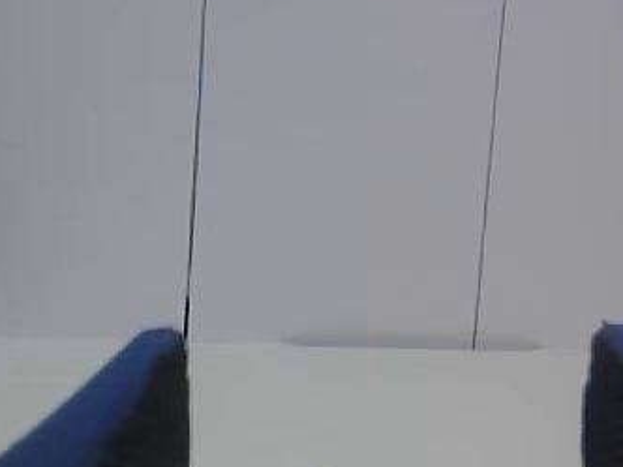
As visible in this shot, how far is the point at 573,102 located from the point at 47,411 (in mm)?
744

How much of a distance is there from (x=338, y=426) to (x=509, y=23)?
1.843 ft

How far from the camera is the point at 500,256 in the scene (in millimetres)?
1243

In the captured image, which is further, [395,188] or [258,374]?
[395,188]

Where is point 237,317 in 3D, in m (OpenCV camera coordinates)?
(-0.096, 0.109, 1.230)

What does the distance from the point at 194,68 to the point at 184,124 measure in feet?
0.236

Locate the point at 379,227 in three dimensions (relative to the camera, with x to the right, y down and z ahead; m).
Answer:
(0.091, -0.007, 1.220)

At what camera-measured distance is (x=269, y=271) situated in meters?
1.220

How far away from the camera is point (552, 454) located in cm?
93.1

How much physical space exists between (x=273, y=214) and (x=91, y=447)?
1.114 m

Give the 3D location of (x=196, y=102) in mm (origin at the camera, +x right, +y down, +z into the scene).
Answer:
(-145, -166, 1163)

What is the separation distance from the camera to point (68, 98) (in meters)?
1.150

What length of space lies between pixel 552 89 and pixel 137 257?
0.584 metres

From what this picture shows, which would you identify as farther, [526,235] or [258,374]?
[526,235]

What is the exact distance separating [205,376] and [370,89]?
40.9 cm

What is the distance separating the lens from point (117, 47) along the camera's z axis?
1141 mm

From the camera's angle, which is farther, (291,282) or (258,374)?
(291,282)

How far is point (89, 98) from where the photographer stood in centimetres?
115.2

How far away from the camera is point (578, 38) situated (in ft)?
3.897

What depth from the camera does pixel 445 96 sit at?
118.8 cm

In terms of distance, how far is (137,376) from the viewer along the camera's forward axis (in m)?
0.105
